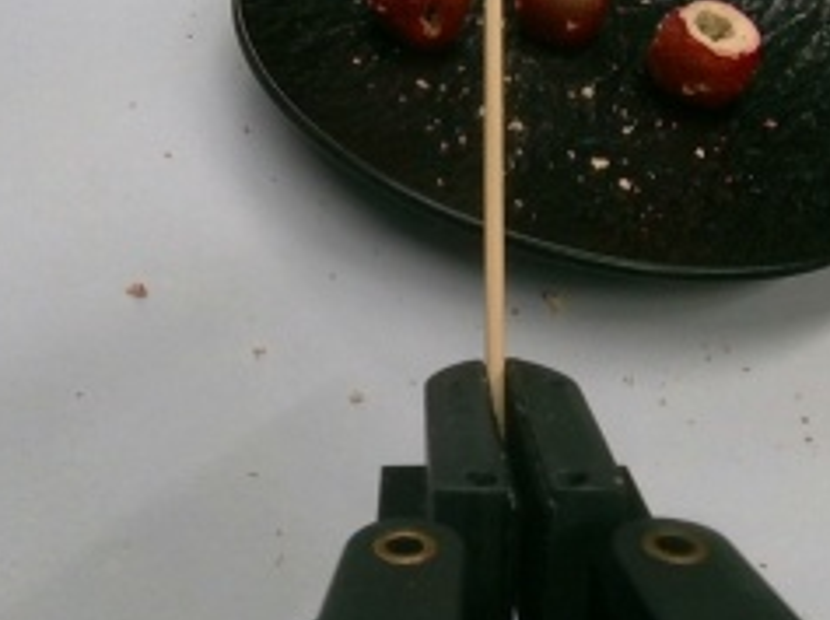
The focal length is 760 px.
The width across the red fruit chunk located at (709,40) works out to 0.03 m.
